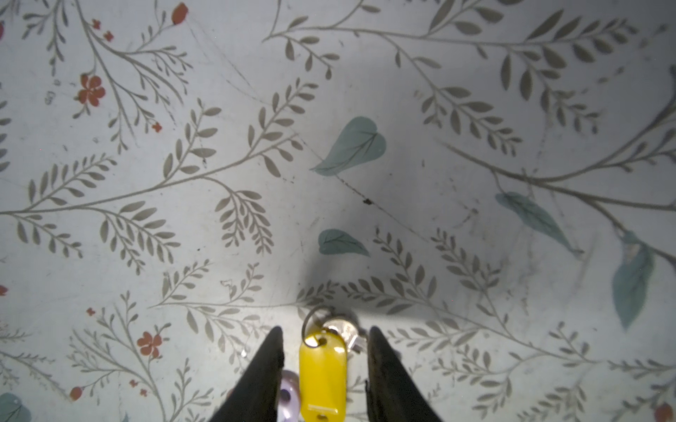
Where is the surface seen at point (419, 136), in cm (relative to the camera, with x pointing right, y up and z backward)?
(3.8, 2.8, -9.9)

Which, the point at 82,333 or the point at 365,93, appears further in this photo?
the point at 82,333

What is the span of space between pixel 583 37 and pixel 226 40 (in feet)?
0.463

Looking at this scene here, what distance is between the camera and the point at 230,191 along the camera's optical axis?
0.348 ft

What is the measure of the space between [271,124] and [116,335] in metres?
0.125

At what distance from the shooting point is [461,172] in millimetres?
99

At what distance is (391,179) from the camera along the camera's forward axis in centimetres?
10.1

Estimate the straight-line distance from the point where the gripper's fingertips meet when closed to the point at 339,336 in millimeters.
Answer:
15

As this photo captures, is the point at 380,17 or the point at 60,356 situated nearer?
the point at 380,17

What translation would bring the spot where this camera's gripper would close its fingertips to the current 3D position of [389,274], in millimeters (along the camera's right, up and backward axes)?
(27, 22, -11)

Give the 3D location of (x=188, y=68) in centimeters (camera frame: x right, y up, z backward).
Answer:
(-5.9, 5.5, -10.1)

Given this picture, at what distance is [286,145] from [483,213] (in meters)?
0.089

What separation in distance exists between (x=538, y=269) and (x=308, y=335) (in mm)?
105

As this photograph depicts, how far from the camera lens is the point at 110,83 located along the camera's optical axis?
10.4 cm

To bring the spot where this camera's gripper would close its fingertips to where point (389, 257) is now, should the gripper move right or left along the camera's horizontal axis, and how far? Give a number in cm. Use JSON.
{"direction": "right", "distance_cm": 2.7}

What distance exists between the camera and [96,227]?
112mm

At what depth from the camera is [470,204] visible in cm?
10.1

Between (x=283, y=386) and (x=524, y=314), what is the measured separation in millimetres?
114

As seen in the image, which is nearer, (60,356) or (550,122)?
(550,122)

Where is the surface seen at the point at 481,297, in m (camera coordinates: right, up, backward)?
(0.068, -0.037, -0.105)

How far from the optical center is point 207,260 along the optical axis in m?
0.111

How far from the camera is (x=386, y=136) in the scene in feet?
0.326

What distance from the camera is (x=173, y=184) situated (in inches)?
4.22

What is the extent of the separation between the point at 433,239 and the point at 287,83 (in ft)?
0.290

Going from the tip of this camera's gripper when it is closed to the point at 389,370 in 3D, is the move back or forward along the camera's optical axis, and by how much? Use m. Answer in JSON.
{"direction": "back", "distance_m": 0.025}
